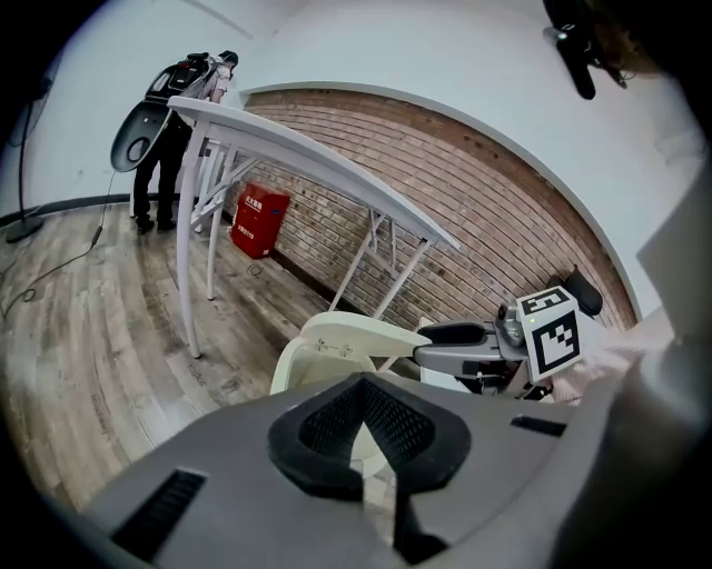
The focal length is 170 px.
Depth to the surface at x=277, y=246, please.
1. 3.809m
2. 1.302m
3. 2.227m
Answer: 2
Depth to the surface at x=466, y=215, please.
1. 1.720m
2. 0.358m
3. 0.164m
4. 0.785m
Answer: 4
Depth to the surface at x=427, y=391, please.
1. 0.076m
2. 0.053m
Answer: 1
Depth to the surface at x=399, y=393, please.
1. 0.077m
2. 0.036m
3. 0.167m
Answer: 1
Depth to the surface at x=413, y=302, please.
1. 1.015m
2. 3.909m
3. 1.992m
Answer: 1
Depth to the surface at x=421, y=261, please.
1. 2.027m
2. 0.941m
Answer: 2
